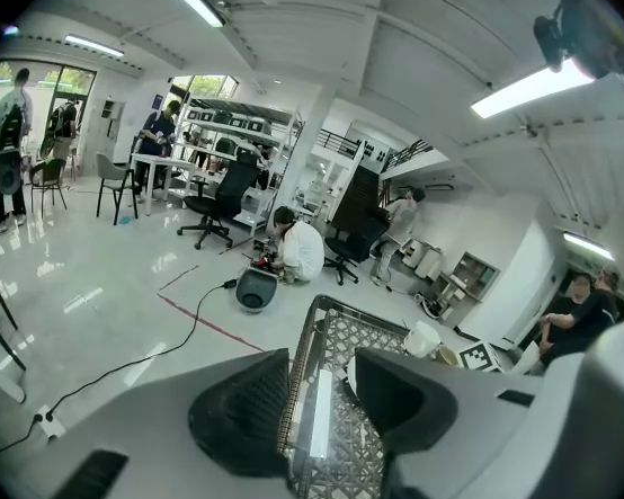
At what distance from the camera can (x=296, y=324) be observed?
4.170 ft

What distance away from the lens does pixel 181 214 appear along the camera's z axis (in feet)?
7.497

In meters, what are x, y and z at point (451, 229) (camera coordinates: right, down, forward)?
(3.393, -0.569, 3.462)

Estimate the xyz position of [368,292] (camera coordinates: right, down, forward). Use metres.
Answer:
(0.841, 0.629, 2.379)

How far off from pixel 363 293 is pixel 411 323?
81.3cm

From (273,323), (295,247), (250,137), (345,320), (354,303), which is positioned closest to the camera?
(345,320)

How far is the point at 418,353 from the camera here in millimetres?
422

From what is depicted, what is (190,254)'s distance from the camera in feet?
5.067

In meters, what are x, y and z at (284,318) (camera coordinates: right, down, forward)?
(-0.225, 0.548, 1.287)

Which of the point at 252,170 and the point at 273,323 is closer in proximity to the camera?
the point at 273,323

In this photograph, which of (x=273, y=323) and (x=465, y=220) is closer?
(x=273, y=323)

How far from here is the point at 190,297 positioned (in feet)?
3.541

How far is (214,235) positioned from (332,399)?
231.0 cm

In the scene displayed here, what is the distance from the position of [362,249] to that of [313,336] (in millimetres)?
1851

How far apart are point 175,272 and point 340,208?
476.3 centimetres

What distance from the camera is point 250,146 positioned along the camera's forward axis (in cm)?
234.1

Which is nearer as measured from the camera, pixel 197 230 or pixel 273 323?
pixel 273 323

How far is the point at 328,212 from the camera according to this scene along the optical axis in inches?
197.42

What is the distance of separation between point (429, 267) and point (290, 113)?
4.040 meters

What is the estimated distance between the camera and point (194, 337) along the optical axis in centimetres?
82.4

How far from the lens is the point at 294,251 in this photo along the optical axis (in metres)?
1.573

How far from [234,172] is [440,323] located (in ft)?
12.815

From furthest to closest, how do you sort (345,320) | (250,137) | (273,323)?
(250,137), (273,323), (345,320)
